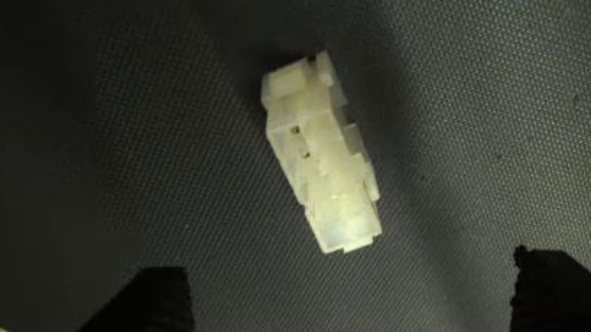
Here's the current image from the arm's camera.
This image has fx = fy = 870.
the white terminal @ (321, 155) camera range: 16 cm
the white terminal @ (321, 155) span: 4 cm
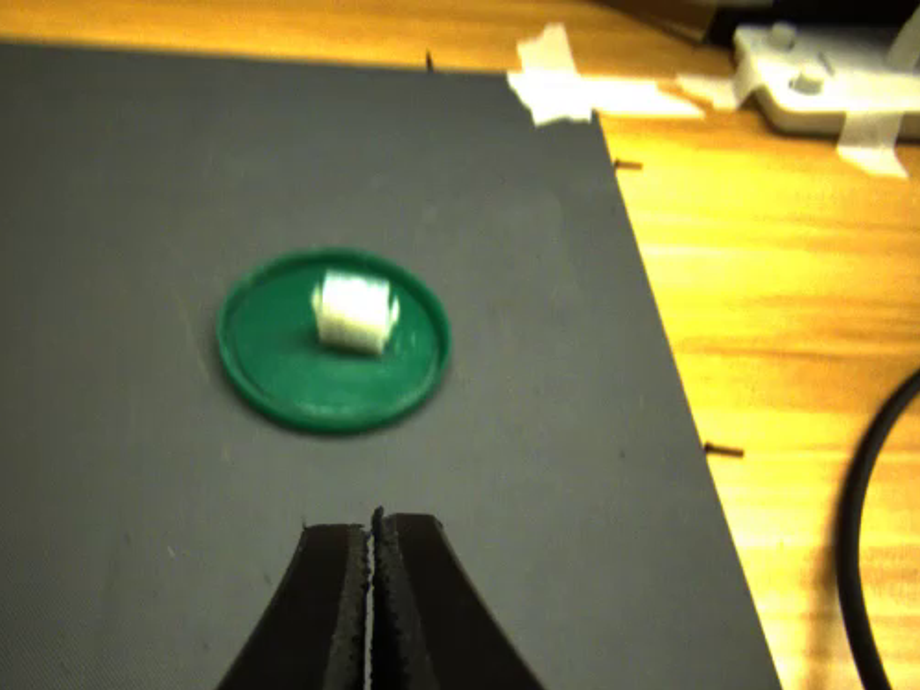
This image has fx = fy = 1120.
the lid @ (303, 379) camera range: 40 cm
